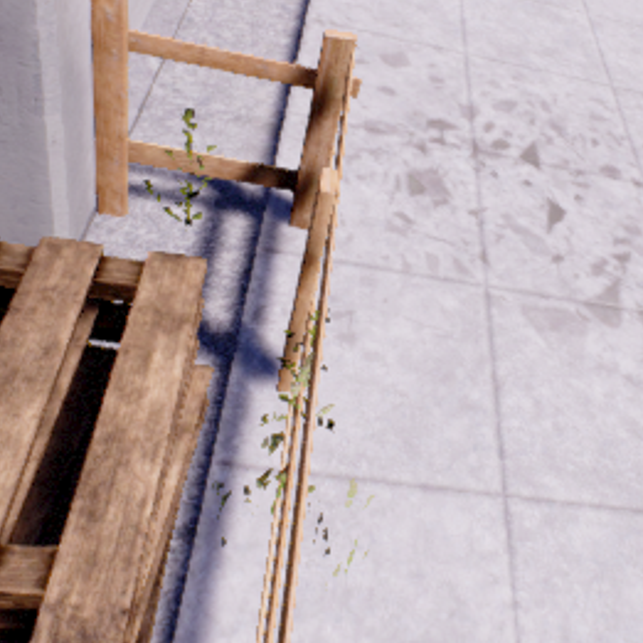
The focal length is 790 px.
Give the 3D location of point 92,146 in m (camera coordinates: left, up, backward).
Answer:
(1.10, 0.89, -4.04)

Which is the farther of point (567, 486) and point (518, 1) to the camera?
point (518, 1)

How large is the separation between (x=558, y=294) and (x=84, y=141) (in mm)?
2591

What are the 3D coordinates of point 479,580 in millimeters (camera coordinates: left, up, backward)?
(-653, -1015, -3246)

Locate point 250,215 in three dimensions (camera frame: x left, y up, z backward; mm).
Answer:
(379, 625, -4579)

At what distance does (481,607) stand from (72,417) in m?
1.70

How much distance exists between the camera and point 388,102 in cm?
529

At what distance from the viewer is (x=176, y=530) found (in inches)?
133

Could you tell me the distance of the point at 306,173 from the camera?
4068mm

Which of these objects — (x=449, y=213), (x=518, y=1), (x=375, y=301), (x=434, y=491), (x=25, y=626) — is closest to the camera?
(x=25, y=626)

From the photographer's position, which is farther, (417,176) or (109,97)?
(417,176)

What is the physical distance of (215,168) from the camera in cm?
423

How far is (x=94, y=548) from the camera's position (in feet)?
6.38

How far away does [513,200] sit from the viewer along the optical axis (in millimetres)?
4815

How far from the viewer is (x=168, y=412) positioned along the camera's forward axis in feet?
7.16

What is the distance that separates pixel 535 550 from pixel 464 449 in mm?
525

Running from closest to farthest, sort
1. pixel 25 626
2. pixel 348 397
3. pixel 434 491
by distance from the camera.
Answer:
pixel 25 626 → pixel 434 491 → pixel 348 397

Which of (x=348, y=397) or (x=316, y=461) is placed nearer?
(x=316, y=461)

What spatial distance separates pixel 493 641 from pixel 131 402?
1777 mm

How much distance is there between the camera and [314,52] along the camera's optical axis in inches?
218

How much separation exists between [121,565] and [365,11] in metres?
5.17

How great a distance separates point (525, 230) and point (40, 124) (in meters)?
2.71

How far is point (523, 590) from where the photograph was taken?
128 inches
